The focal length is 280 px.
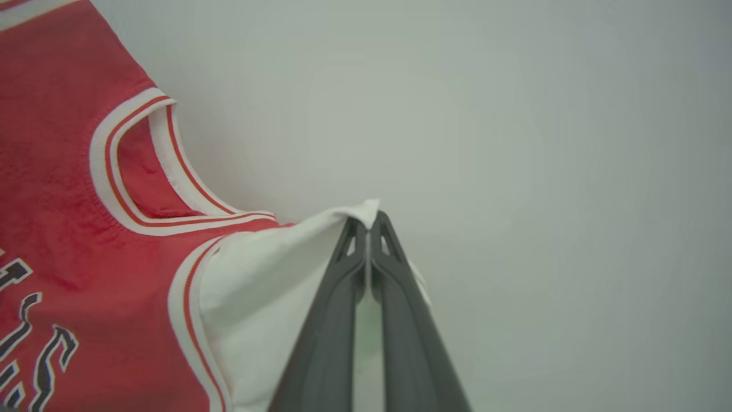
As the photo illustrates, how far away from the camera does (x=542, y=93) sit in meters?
0.21

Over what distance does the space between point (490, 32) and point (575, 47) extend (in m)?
0.06

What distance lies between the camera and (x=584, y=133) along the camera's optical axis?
0.691 ft

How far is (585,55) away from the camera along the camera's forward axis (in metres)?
0.20

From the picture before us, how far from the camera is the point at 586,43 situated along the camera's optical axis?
0.643ft

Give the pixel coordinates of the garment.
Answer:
[68, 229]

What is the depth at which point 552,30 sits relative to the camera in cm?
19.8

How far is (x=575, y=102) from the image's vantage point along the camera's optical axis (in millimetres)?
207

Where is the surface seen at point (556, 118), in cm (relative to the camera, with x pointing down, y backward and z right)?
(-6.5, -21.1, 14.8)

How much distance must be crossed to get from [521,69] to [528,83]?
0.01 meters

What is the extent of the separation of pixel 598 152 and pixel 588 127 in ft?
0.07

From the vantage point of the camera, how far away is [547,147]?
8.51 inches

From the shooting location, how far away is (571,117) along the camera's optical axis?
0.21m

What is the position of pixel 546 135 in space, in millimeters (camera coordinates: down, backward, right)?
(-52, -214, 142)
